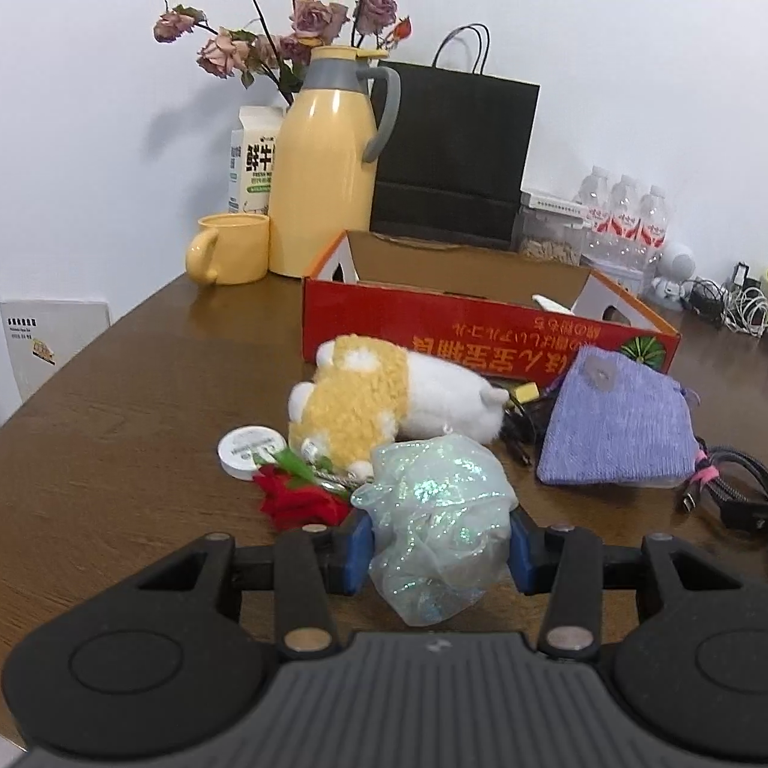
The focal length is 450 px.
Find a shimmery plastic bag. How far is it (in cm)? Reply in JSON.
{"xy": [441, 500], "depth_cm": 13.2}
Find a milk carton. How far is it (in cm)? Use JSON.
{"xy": [251, 142], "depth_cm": 51.2}
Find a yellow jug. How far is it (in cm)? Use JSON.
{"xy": [328, 151], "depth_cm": 46.7}
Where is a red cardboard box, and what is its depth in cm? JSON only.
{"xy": [454, 302], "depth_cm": 33.2}
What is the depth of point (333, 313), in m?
0.33
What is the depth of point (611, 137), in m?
0.69
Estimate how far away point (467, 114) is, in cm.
57.9
